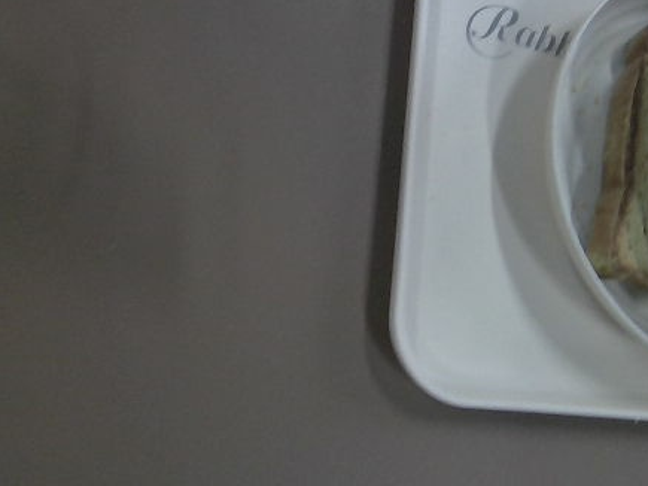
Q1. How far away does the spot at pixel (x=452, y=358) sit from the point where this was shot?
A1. Around 29.3 cm

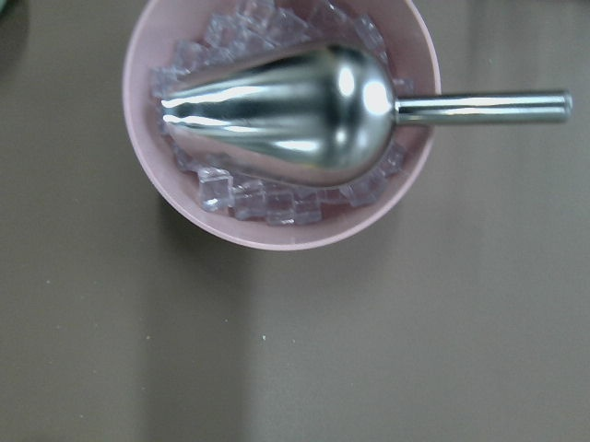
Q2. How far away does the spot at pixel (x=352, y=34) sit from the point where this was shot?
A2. Around 30.7 cm

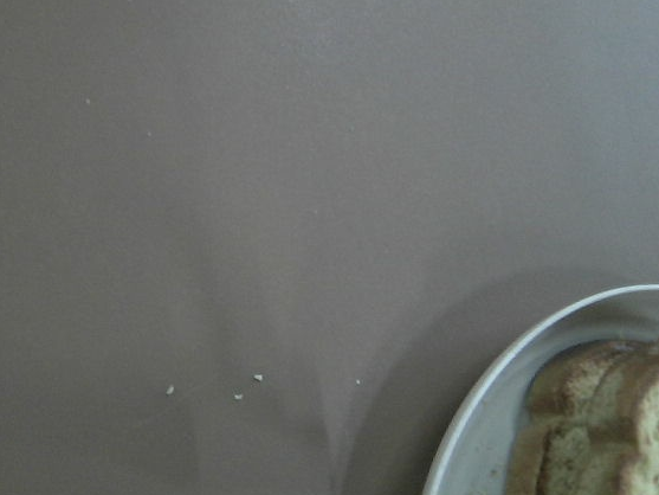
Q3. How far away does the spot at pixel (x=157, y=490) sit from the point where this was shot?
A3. Around 17.2 cm

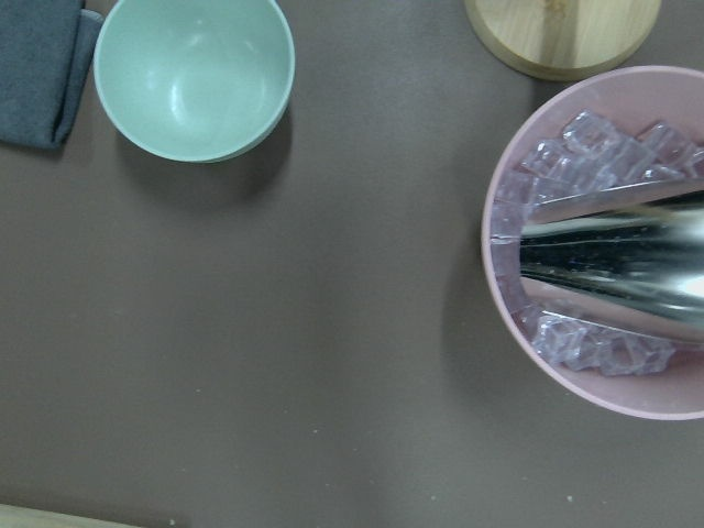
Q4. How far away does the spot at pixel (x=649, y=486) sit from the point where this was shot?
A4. Around 35.9 cm

